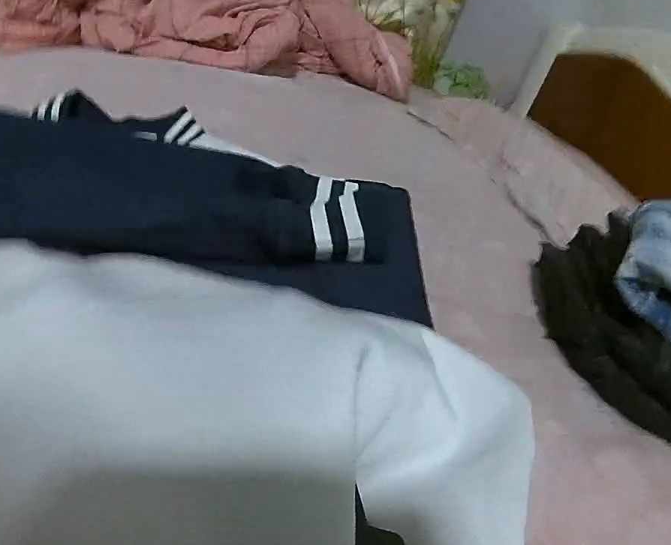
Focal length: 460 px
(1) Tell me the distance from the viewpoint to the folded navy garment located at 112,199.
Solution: about 25.7 cm
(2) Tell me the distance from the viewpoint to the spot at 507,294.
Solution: about 39.4 cm
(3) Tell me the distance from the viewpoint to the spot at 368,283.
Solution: about 28.8 cm
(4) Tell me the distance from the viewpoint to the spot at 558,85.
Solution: about 123.1 cm
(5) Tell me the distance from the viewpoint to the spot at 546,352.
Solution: about 33.1 cm
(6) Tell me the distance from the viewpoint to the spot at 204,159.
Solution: about 30.7 cm
